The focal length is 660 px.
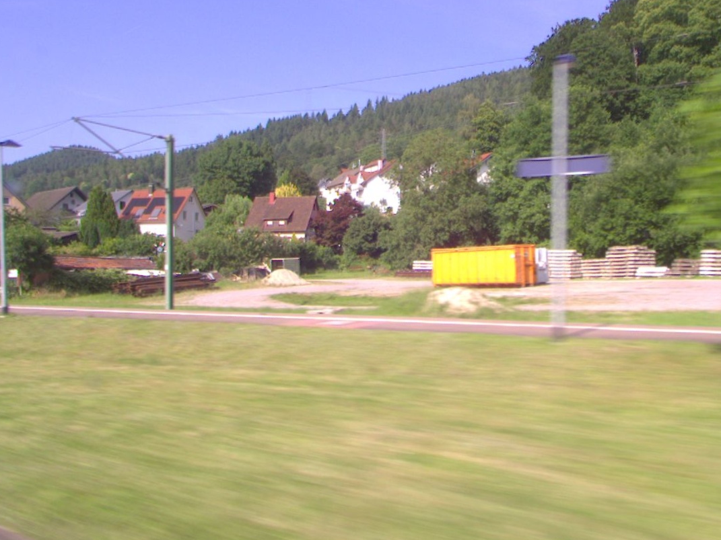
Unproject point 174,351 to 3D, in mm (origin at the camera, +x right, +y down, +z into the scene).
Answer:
(-3712, 1590, 13714)

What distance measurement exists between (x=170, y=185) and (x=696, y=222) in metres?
24.5

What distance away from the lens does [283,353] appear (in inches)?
492

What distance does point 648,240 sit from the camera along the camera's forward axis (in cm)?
5985

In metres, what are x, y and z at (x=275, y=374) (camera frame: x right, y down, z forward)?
(-1.40, 1.71, 11.30)

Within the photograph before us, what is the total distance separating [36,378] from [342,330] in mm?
5272

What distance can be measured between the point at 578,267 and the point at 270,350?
50.2m

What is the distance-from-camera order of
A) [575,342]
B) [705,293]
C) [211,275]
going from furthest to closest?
[211,275] → [705,293] → [575,342]

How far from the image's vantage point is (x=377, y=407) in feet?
26.7

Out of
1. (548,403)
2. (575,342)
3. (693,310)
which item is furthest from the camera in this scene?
(693,310)

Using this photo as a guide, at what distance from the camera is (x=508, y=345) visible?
10.9m

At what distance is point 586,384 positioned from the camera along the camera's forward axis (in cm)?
914

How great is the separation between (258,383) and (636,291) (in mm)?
29267

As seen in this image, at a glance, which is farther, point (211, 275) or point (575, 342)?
point (211, 275)

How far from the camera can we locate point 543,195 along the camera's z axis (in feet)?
239

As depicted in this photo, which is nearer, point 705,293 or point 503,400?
point 503,400

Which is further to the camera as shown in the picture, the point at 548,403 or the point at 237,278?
the point at 237,278

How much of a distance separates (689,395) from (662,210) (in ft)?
188

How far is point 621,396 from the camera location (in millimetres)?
8532

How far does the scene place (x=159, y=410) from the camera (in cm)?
778

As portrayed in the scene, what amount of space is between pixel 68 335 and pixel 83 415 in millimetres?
9241

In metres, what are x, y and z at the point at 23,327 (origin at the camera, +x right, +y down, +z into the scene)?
(-8.29, 1.40, 17.27)

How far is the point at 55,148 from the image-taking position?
24623 millimetres
